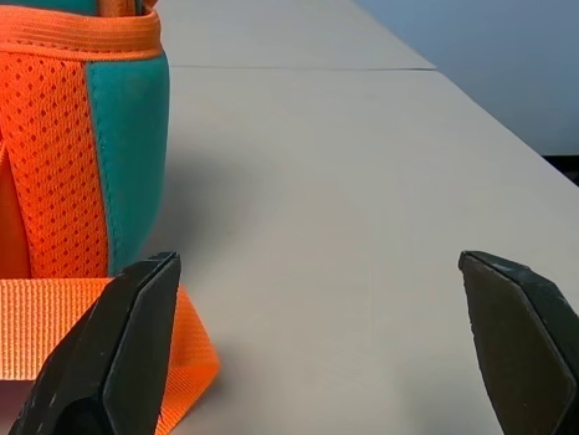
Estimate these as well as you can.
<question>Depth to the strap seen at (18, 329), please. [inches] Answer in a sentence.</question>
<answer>The depth of the strap seen at (18, 329) is 4.8 in.</answer>
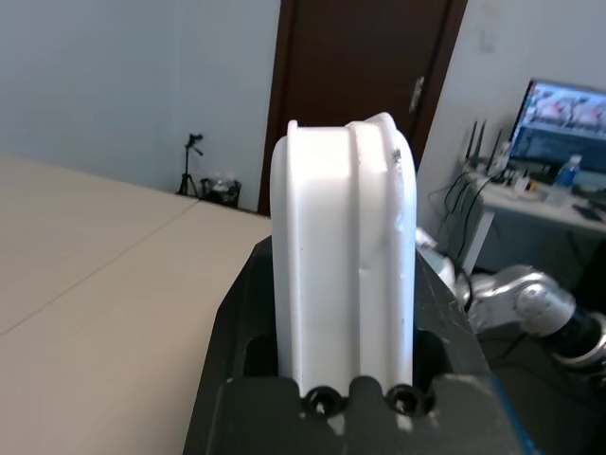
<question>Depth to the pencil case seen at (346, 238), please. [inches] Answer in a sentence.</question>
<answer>The depth of the pencil case seen at (346, 238) is 3.0 in.</answer>
